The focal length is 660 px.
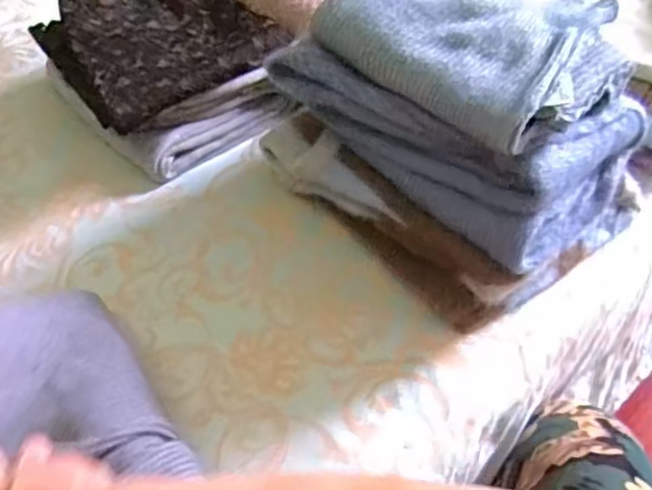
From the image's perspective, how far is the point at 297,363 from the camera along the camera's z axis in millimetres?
637

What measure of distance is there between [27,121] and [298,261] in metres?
0.453

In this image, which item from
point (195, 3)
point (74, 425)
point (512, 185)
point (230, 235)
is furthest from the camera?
point (195, 3)

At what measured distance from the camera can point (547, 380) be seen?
0.688 metres

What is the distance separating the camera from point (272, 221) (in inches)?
29.58

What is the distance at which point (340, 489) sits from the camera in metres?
0.339

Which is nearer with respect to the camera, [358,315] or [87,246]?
[358,315]

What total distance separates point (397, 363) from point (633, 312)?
338 mm

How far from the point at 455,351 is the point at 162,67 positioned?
454 mm

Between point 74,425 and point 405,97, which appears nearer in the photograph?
point 74,425

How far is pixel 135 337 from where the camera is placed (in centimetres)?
66.6

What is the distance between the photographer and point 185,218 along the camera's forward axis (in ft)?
2.524

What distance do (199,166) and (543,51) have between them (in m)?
0.431

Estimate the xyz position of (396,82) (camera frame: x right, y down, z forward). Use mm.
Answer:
(62, -143, 593)

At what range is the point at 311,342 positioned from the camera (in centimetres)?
64.9

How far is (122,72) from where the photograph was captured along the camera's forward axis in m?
0.759

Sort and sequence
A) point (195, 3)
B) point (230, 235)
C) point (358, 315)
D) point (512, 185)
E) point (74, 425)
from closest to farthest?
point (74, 425), point (512, 185), point (358, 315), point (230, 235), point (195, 3)

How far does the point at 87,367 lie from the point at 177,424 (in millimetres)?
99

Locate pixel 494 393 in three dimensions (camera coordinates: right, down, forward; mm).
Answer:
(161, 142, 629)

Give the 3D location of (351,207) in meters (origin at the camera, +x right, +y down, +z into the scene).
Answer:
(0.027, -0.039, 0.709)

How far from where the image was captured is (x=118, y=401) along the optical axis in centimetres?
53.4

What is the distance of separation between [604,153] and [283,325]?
13.54 inches

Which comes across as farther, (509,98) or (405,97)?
(405,97)
